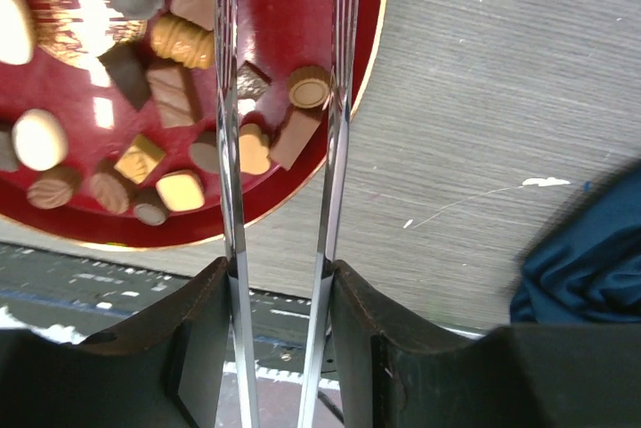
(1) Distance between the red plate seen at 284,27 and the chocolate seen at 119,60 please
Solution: 0.085 metres
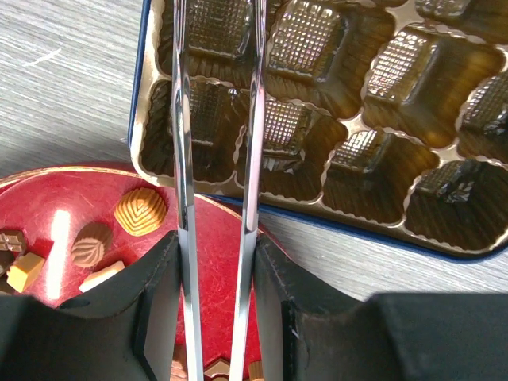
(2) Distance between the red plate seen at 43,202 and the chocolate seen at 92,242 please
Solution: 0.045 metres
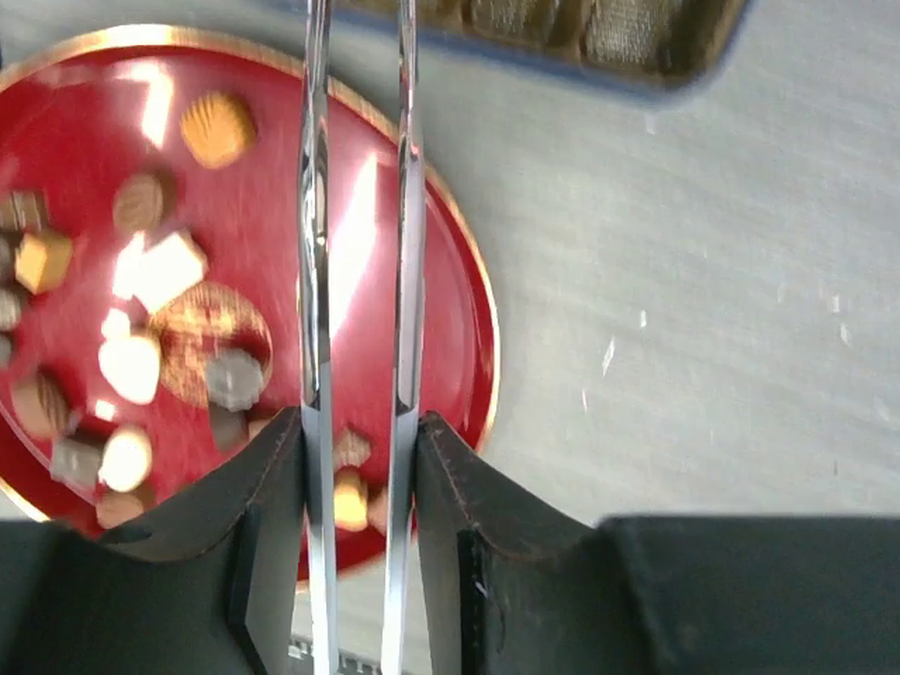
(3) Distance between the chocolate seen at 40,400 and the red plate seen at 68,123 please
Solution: 0.146 metres
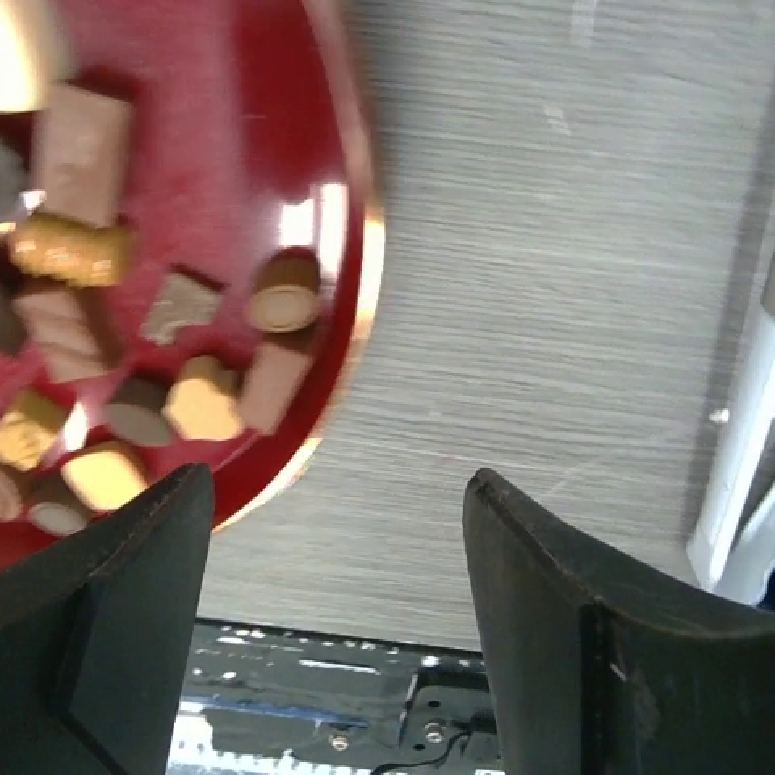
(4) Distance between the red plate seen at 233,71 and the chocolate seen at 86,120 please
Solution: 0.042 metres
